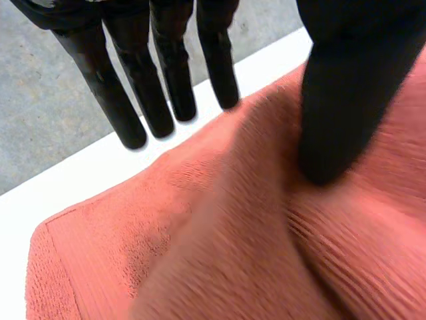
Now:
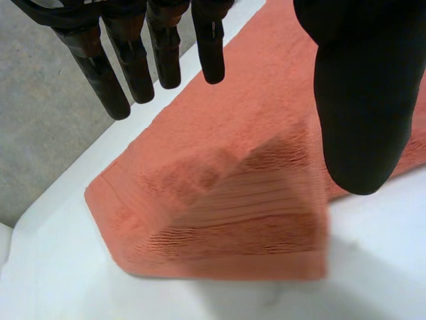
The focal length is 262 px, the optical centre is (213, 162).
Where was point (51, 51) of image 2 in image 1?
[56, 55]
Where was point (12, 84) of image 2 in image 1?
[4, 76]
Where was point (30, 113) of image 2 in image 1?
[14, 109]
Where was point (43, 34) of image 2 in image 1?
[52, 37]
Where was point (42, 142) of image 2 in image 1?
[17, 141]
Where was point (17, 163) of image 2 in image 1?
out of view
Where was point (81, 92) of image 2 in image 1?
[75, 101]
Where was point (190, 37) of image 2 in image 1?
[202, 74]
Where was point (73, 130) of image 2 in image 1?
[55, 136]
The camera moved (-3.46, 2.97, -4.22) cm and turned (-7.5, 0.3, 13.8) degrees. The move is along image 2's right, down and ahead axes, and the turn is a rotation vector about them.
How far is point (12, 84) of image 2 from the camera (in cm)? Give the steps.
Match in image 1: (4, 76)
Lens distortion: small
With the camera's turn undone = (4, 76) rotated by (7.5, -0.3, -13.8) degrees = (-26, 92)
Shift in x = -26 - 12 = -38 px
Pixels from centre = -26 - 213 = -239 px
Depth = (focal length * move right - pixels from centre * move ahead) / shift = (262 * (-3.46) - (-239) * (-4.22)) / (-38) = (-906.52 - 1008.58) / (-38) = -1915.1 / (-38) = 50.4 cm
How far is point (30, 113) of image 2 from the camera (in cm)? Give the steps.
Match in image 1: (14, 109)
Lens distortion: small
With the camera's turn undone = (14, 109) rotated by (7.5, -0.3, -13.8) degrees = (-4, 124)
Shift in x = -4 - 30 = -34 px
Pixels from centre = -4 - 213 = -217 px
Depth = (focal length * move right - pixels from centre * move ahead) / shift = (262 * (-3.46) - (-217) * (-4.22)) / (-34) = (-906.52 - 915.74) / (-34) = -1822.26 / (-34) = 53.6 cm
